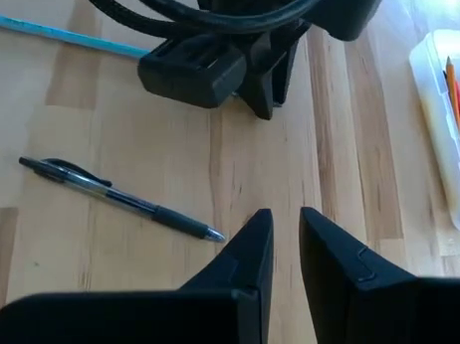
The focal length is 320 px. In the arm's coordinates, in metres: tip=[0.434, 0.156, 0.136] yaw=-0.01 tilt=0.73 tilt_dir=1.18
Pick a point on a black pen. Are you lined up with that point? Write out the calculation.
Black pen: pixel (117, 197)
Where the gripper would land if lowered vertically: (206, 245)
Error right in the image ≈ -0.062 m
Error up in the image ≈ 0.029 m
Image right, in the arm's axes = (cos(yaw), sin(yaw)) = (cos(-0.01), sin(-0.01)) = (1.000, -0.010)
Image up, in the arm's axes = (-sin(yaw), cos(yaw)) = (0.010, 1.000)
Move = error right * image right + error up * image up = -0.062 * (1.000, -0.010) + 0.029 * (0.010, 1.000) = (-0.062, 0.030) m
Target = tip + move = (0.434, 0.156) + (-0.062, 0.030) = (0.372, 0.186) m
Distance to move = sqrt((-0.062)^2 + 0.030^2) = 0.069 m
Lined up (within 0.02 m)? 0.069 >= 0.02, so no
